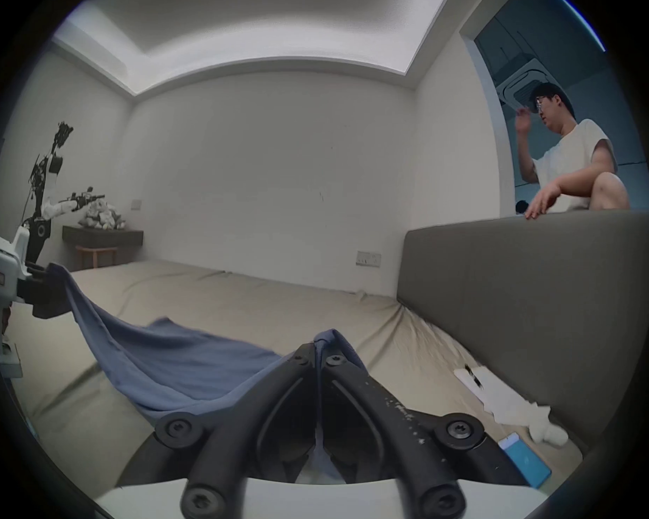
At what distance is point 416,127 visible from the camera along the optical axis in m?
1.31

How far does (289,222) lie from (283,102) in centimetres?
103.7

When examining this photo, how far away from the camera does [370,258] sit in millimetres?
1397

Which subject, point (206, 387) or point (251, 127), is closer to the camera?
point (206, 387)

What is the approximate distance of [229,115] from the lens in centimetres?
127.2

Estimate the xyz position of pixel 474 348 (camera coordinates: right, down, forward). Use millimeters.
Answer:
(523, 311, 521)

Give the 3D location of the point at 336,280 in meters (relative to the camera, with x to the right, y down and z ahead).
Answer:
(0.087, 0.150, 1.407)

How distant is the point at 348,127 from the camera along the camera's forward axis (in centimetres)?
130.8

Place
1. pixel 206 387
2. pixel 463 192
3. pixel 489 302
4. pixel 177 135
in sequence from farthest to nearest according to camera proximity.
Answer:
pixel 177 135, pixel 463 192, pixel 489 302, pixel 206 387

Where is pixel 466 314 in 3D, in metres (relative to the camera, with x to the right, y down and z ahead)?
(0.534, 0.207, 0.607)

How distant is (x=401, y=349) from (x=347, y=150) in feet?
4.34

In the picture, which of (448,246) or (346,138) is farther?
(346,138)

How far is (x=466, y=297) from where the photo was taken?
0.62m

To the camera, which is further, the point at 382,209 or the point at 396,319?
the point at 382,209

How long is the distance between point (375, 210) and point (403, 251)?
351 millimetres

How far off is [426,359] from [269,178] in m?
1.41

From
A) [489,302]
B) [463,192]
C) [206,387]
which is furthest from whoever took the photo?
[463,192]

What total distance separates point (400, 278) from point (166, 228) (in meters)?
1.92

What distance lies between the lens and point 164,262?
127.8cm

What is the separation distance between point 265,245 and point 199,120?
4.376 feet

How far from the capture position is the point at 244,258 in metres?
1.38

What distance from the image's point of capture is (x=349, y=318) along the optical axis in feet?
2.87

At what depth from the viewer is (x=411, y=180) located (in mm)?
1348
